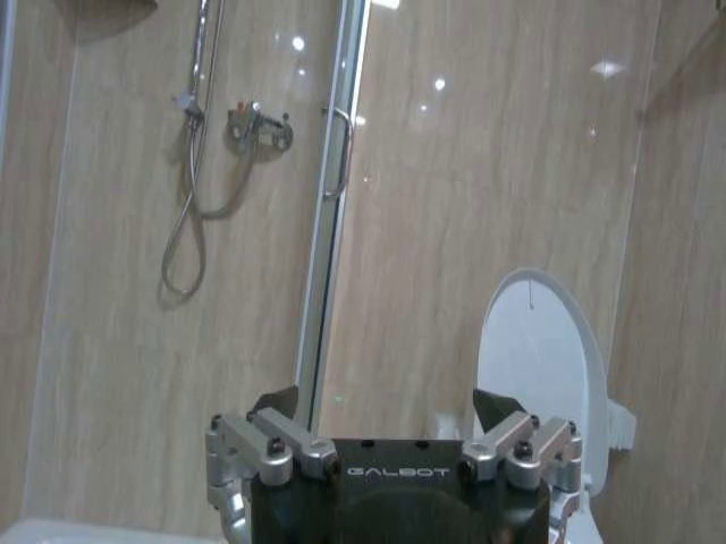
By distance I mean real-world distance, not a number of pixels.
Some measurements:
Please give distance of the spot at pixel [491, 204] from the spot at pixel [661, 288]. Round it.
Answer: About 2 ft, straight-line.
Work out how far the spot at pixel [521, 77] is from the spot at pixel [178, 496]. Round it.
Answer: My estimate is 5 ft.
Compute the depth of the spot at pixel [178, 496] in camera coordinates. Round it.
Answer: 4 ft.
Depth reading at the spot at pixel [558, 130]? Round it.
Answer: About 4 ft from the camera.
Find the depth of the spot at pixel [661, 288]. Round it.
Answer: Maybe 4 ft.
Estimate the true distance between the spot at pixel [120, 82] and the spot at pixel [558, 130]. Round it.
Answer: Roughly 5 ft.
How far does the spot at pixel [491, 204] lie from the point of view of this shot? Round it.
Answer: Its depth is about 4 ft.
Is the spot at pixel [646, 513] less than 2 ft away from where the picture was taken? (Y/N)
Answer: N
